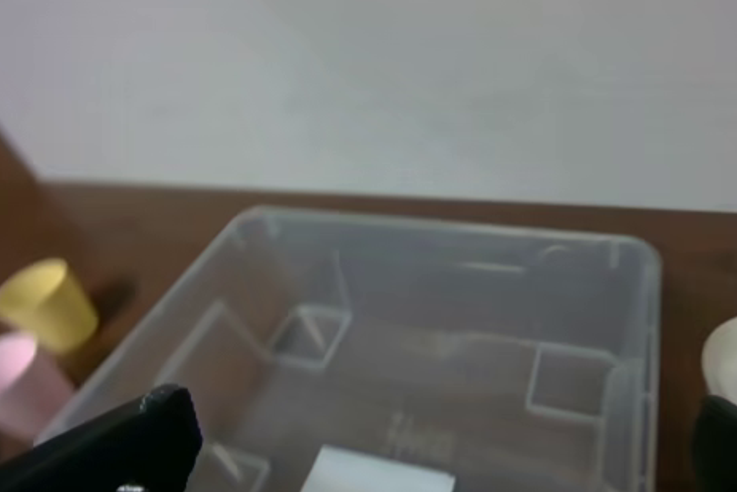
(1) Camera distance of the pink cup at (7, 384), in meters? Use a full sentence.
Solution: The pink cup at (7, 384) lies at roughly 0.489m from the camera.
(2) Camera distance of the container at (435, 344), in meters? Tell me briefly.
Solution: The container at (435, 344) lies at roughly 0.516m from the camera.
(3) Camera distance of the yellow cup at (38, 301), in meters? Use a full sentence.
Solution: The yellow cup at (38, 301) lies at roughly 0.565m from the camera.
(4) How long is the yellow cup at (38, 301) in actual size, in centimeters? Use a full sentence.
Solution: Judging from the image, the yellow cup at (38, 301) is about 11.2cm long.
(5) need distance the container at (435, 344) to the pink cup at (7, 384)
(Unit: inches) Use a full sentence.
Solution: The actual distance between the container at (435, 344) and the pink cup at (7, 384) is close to 16.2in.
